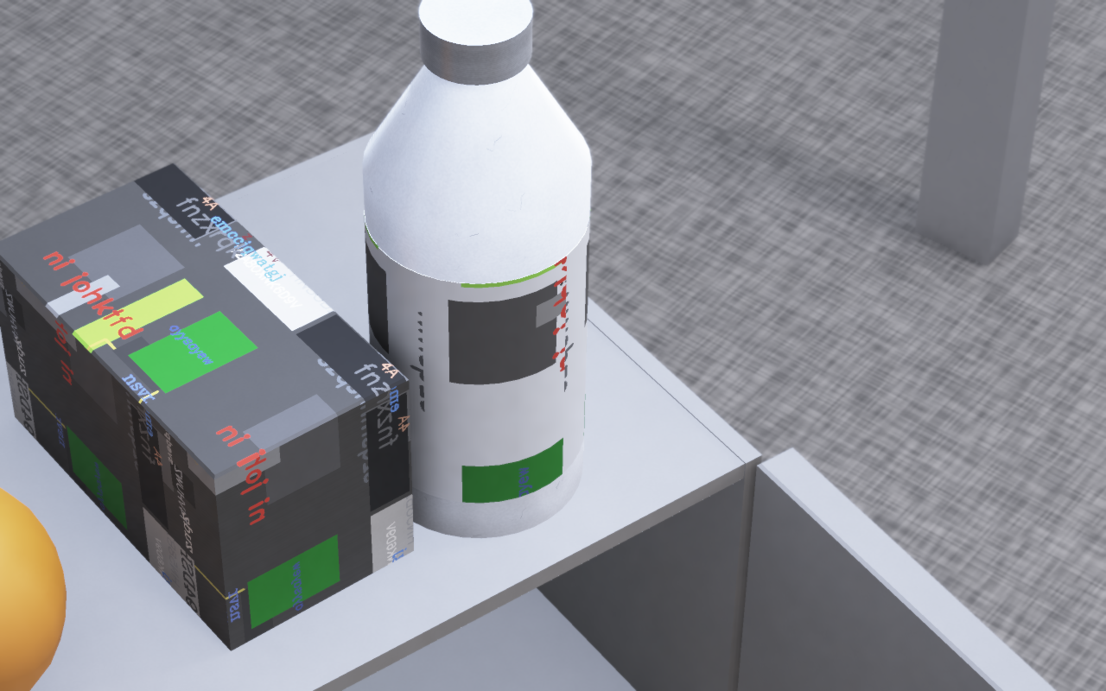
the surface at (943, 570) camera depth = 97 inches.
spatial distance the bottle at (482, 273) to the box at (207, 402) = 3 inches.
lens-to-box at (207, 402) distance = 31 inches.
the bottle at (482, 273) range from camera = 30 inches.
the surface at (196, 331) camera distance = 32 inches.
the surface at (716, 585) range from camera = 36 inches.
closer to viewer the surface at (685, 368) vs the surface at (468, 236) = The surface at (468, 236).
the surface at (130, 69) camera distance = 117 inches.
